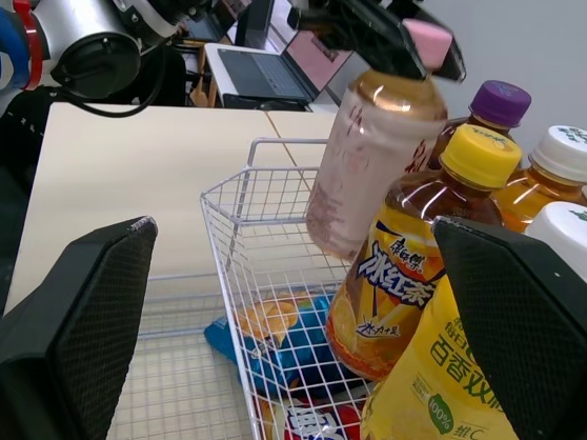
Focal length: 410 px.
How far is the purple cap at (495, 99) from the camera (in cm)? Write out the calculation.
True span: about 3.0 cm
Opposite edges: (478, 91), (523, 114)
Span in pixels = sqrt((523 - 478)^2 + (114 - 91)^2) = 51 px
Depth = focal length * true span / span in pixels = 410 * 3.0 / 51 = 24.1 cm
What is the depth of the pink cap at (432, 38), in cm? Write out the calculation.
True span: about 1.7 cm
Opposite edges: (416, 46), (447, 31)
Span in pixels = sqrt((447 - 416)^2 + (46 - 31)^2) = 34 px
Depth = focal length * true span / span in pixels = 410 * 1.7 / 34 = 20.5 cm
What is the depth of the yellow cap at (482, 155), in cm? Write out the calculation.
True span: about 2.8 cm
Opposite edges: (452, 138), (511, 173)
Span in pixels = sqrt((511 - 452)^2 + (173 - 138)^2) = 69 px
Depth = focal length * true span / span in pixels = 410 * 2.8 / 69 = 16.6 cm
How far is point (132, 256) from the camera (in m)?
0.084
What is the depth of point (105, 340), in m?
0.071
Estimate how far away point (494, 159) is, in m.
0.174
